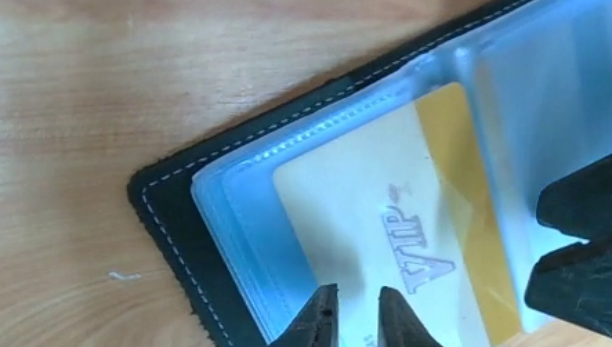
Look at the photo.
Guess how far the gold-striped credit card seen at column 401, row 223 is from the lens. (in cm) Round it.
around 16 centimeters
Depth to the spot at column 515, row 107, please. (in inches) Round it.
around 6 inches
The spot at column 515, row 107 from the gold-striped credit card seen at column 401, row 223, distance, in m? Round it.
around 0.05 meters
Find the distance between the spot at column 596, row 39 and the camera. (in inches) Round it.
around 7 inches
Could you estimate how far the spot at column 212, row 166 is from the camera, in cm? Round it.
around 14 centimeters
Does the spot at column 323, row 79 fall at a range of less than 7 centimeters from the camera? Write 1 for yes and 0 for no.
0
